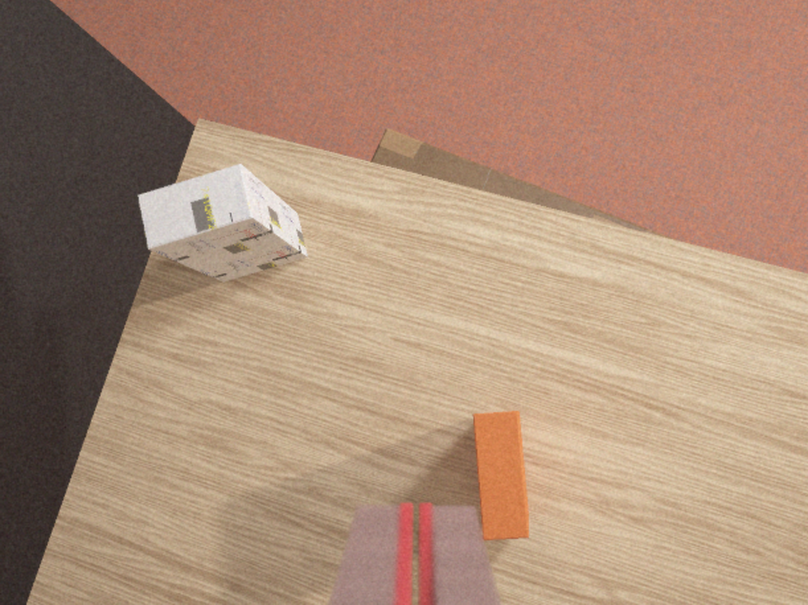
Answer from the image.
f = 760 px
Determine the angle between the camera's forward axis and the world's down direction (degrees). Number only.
12
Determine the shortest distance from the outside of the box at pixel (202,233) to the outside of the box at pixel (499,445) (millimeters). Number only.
165
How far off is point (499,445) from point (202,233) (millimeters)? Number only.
206
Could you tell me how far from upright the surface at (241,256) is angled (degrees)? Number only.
0
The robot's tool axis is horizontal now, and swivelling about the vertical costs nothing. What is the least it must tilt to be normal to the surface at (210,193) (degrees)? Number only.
90
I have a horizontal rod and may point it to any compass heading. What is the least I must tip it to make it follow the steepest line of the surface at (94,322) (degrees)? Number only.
90
